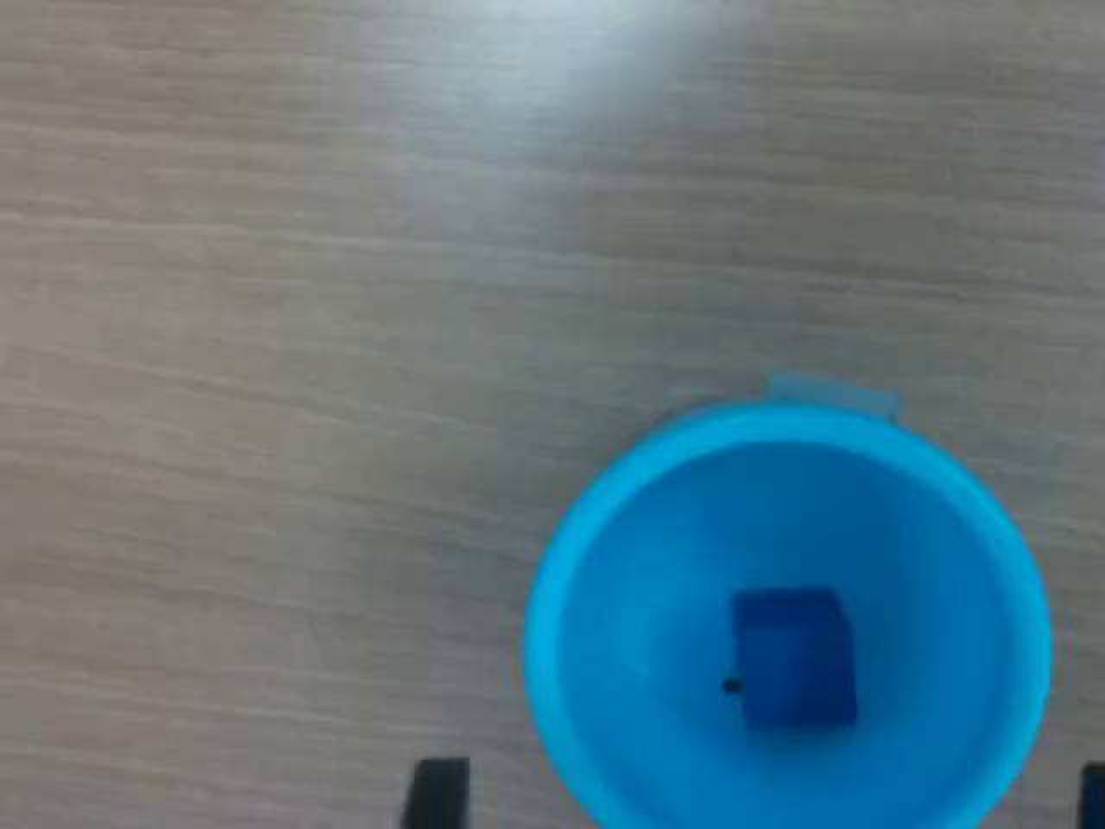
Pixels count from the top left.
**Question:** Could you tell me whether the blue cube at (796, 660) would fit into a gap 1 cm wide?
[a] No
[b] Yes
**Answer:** a

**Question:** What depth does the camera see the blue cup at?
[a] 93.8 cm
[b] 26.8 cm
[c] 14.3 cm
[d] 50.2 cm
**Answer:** b

